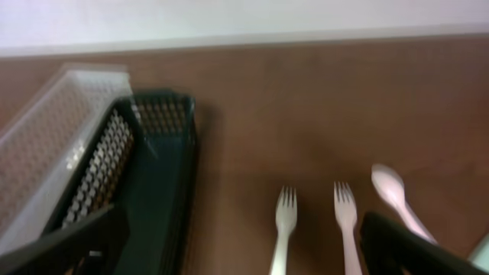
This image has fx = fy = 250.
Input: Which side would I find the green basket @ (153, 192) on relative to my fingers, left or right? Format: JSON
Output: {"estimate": "left"}
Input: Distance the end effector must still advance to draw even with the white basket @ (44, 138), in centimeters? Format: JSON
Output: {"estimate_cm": 26.4}
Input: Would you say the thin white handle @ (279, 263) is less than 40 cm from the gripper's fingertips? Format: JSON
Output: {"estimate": true}
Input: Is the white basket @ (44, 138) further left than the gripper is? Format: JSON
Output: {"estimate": true}
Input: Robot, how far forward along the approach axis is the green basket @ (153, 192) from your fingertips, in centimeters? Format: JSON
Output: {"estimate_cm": 21.9}
